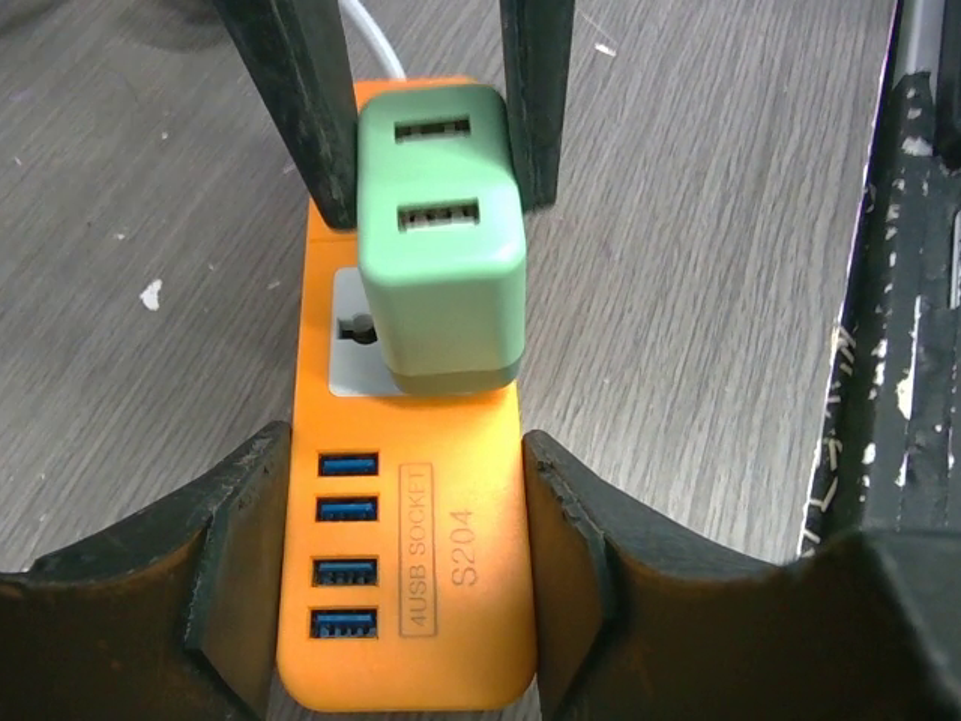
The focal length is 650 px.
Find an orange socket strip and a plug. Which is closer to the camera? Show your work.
Orange socket strip: at (406, 585), depth ≈ 12.3 cm
Plug: at (442, 209), depth ≈ 10.1 cm
Comparison: 10.1 < 12.3
Closer: plug
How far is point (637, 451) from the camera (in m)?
0.169
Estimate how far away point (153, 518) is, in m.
0.090
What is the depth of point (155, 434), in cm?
17.6
